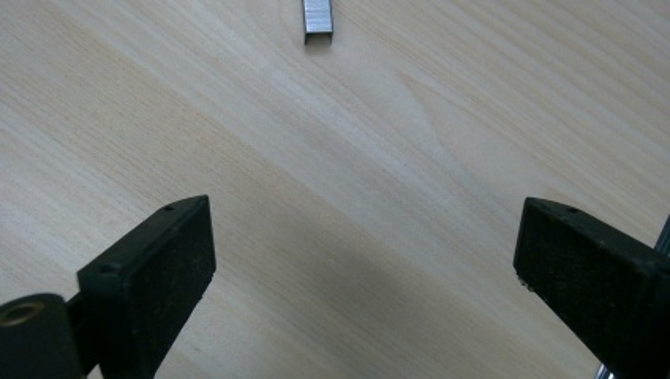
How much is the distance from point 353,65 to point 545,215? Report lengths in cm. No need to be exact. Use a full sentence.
The distance separating point 353,65 and point 545,215 is roughly 11 cm.
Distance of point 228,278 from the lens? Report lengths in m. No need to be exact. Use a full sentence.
Point 228,278 appears at a camera distance of 0.14 m.
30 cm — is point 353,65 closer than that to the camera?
Yes.
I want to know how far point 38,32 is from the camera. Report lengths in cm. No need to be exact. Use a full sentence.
Point 38,32 has a depth from the camera of 14 cm.
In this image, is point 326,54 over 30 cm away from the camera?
No.
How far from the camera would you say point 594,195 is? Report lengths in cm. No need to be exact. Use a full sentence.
Point 594,195 appears at a camera distance of 16 cm.
